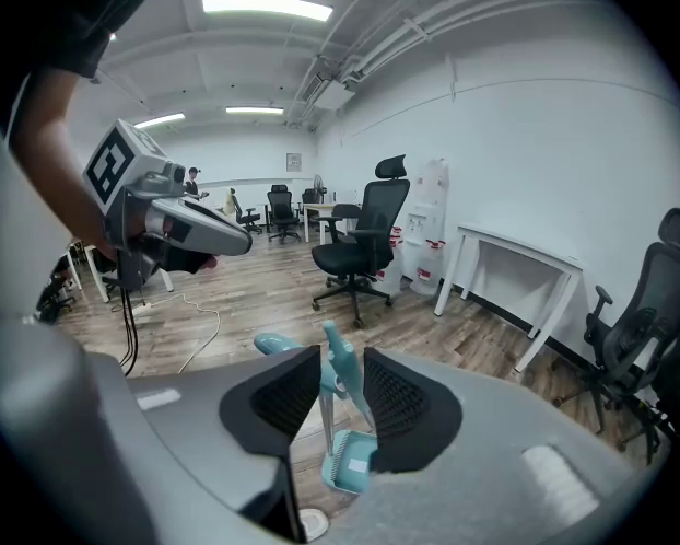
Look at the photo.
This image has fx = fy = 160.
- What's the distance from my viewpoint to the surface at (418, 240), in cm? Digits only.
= 155.3
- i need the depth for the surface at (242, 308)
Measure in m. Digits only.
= 1.266
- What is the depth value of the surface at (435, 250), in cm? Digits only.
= 136.6
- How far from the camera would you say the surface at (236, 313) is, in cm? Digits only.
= 119.8
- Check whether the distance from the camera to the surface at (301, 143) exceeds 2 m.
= yep
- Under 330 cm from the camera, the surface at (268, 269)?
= yep
